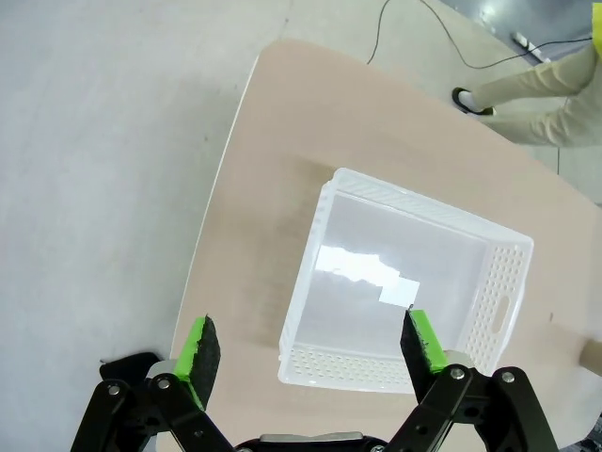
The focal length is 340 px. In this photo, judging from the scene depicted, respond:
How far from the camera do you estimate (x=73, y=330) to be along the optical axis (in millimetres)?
1109

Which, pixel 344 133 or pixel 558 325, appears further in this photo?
pixel 558 325

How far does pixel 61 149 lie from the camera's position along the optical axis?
1.04 metres

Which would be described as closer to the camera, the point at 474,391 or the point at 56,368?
the point at 474,391

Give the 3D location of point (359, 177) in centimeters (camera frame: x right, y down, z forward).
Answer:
(5.5, -4.9, 30.8)

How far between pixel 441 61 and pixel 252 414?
155.9 cm

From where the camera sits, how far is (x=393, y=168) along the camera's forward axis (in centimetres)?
39.4

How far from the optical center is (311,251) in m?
0.31

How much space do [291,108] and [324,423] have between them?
0.40 m

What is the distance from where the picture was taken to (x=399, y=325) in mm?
413

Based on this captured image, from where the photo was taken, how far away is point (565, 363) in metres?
0.51

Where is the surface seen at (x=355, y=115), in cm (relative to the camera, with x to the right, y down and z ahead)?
(6.4, -13.4, 37.8)

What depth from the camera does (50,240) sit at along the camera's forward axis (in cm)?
106.3

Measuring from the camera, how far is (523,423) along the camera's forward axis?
76mm

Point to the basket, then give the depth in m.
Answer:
[499,282], 0.405 m

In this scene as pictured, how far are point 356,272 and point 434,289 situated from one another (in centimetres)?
11.6

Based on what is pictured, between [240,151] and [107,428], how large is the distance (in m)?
0.31

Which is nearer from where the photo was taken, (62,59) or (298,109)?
(298,109)
